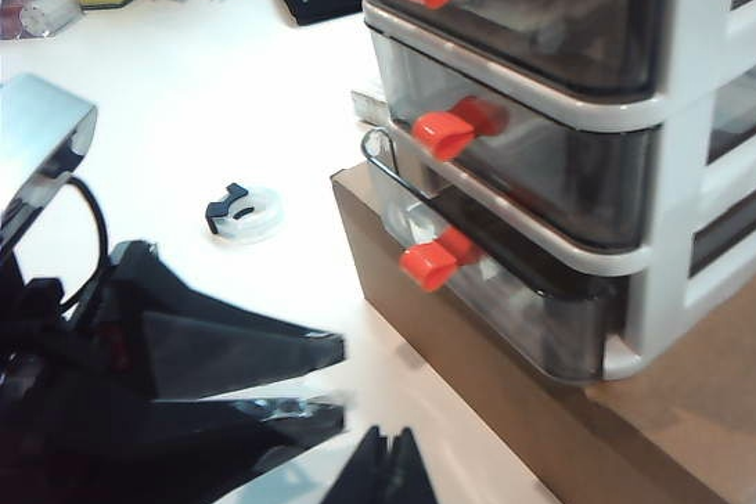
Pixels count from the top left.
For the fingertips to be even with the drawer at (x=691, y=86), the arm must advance 8.5 centimetres.
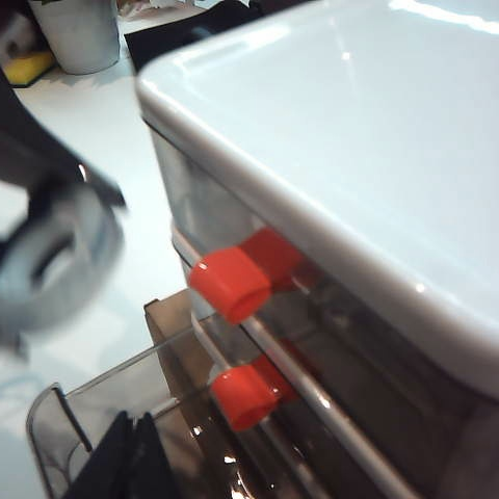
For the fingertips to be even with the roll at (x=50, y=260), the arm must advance 5.7 centimetres.
